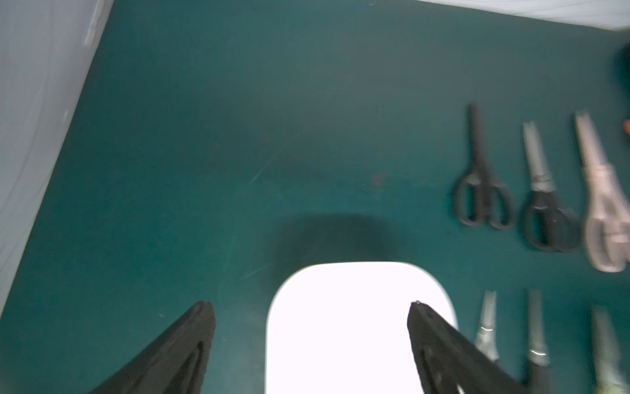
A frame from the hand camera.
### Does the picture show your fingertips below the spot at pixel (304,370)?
nope

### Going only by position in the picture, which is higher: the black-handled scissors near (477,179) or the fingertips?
the black-handled scissors near (477,179)

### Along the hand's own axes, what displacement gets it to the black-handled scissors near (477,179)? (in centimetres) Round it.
right by 22 cm, down by 3 cm and forward by 20 cm

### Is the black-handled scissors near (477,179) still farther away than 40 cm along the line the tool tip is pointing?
nope

